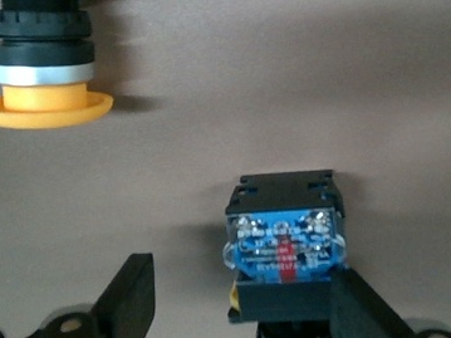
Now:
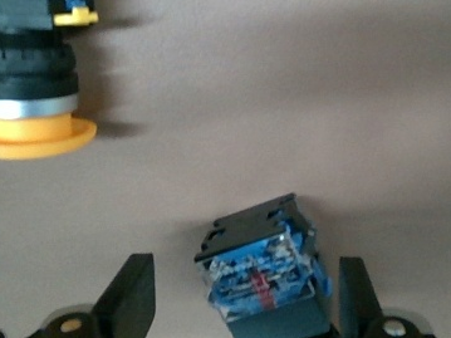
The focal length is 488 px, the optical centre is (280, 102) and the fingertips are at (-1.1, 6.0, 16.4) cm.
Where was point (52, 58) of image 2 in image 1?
[67, 22]
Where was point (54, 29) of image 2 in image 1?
out of view
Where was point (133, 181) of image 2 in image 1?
[150, 159]
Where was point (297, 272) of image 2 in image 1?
[329, 251]
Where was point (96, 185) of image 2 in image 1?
[110, 162]
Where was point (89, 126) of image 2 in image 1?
[105, 98]
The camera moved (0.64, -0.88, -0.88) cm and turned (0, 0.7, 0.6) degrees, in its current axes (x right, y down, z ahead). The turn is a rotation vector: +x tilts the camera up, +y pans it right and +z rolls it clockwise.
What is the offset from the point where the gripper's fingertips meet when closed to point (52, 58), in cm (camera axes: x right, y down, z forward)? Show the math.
Match in image 1: (67, 22)
Lens distortion: small
With the camera's turn undone = (67, 22) rotated by (0, -0.7, -0.6) degrees = (59, 24)
Shift in y = 24 - 58 = -34 px
Pixels from centre = 24 - 102 = -78 px
Depth = (focal length × move down - pixels from centre × move ahead) / shift = (488 × (-0.88) - (-78) × (-0.88)) / (-34) = (-429.44 - 68.64) / (-34) = -498.08 / (-34) = 14.6 cm
Right of the camera = (x - centre x) × depth / focal length = (52 - 280) × 14.6 / 488 = -6.8 cm
Down from the camera = (y - centre y) × depth / focal length = (58 - 102) × 14.6 / 488 = -1.3 cm
From the fingertips = (right, down, depth) - fingertips = (-6.8, -1.3, 14.6) - (-1.1, 6.0, 16.4) = (-5.7, -7.3, -1.8) cm
Between the fingers? no
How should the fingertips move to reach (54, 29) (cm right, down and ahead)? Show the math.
Match in image 1: out of view, so can't triangulate
Estimated depth ≈ 14.8 cm
Right of the camera = (x - centre x) × depth / focal length = (54 - 280) × 14.8 / 488 = -6.9 cm
Down from the camera = (y - centre y) × depth / focal length = (29 - 102) × 14.8 / 488 = -2.2 cm
From the fingertips = (right, down, depth) - fingertips = (-6.9, -2.2, 14.8) - (-1.1, 6.0, 16.4) = (-5.8, -8.2, -1.6) cm
Between the fingers? no
